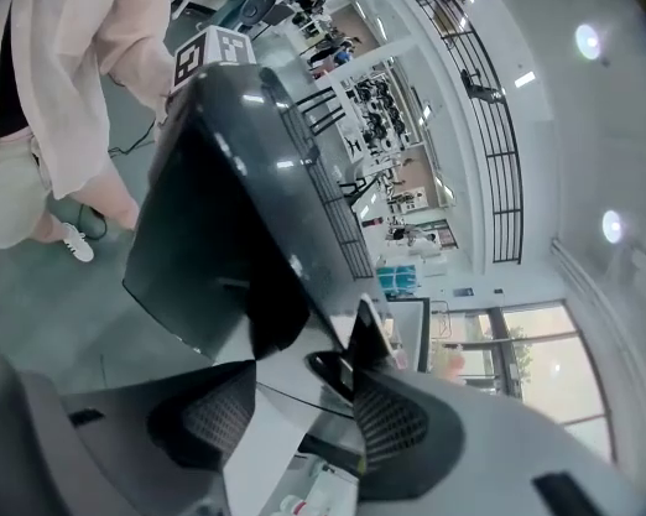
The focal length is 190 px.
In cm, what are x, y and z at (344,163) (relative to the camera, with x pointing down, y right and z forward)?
(-208.3, 49.9, 395.1)

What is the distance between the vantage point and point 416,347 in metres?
0.40

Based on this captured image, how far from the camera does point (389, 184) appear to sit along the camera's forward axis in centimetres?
758.0

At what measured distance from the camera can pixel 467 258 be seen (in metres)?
4.81

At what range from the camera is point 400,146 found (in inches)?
146.69

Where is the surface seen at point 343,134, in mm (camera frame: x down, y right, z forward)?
(-3348, 598, 4621)

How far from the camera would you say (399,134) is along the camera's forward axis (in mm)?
3637

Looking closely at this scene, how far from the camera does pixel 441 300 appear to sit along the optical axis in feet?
13.39

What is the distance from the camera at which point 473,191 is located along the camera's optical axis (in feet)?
11.11

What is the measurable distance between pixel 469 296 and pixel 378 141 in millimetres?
4085

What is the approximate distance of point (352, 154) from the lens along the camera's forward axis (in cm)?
506.0

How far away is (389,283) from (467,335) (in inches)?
80.42

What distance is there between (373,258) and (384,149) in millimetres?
3284

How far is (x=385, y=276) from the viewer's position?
4318mm

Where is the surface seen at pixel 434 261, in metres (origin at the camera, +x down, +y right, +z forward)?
(0.073, 3.186, 4.968)
